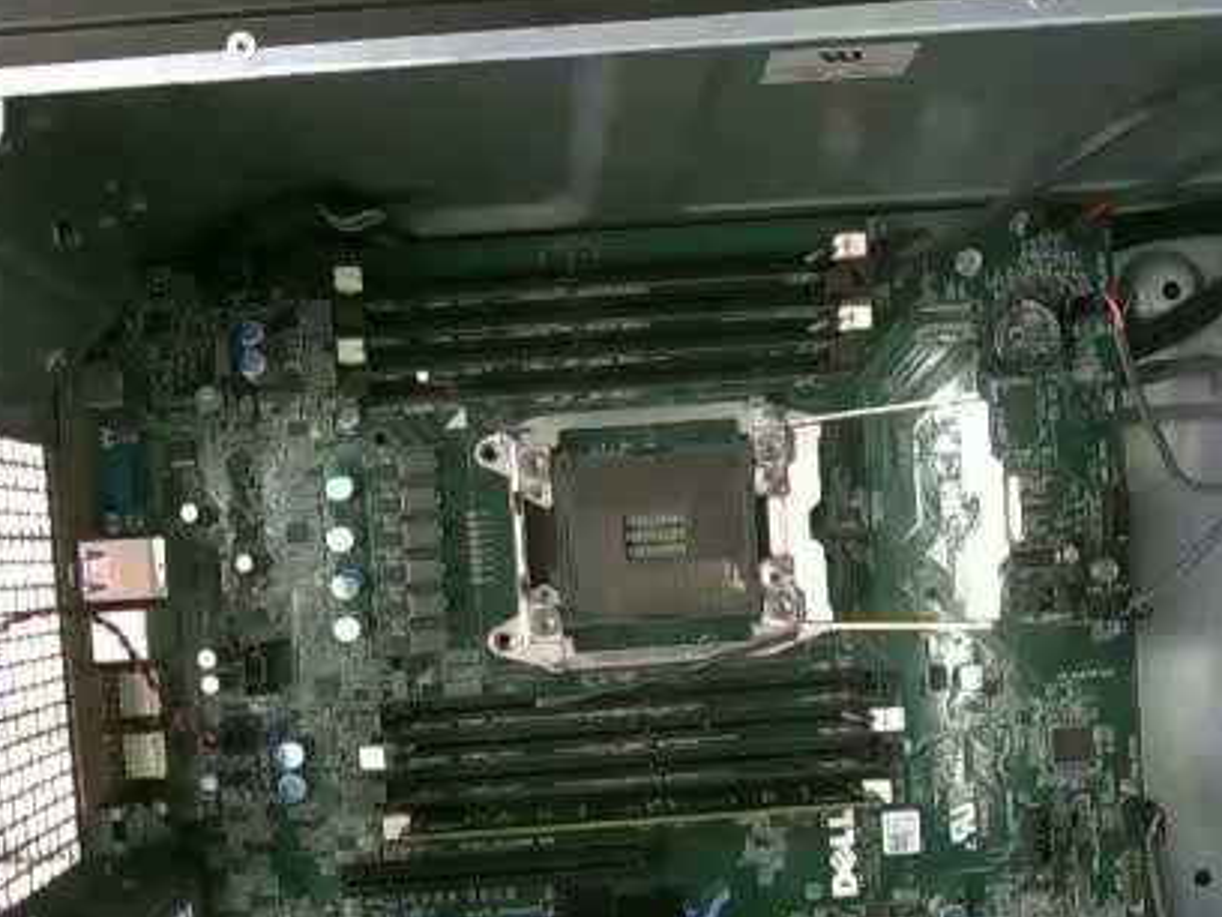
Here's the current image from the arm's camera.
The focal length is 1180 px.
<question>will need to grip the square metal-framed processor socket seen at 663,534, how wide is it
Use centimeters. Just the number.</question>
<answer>8.5</answer>
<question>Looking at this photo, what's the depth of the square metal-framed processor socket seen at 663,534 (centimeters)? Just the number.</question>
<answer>34.9</answer>
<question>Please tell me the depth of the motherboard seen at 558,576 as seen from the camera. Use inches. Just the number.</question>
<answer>13.7</answer>
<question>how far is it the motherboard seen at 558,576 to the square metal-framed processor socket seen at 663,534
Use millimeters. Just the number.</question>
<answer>33</answer>
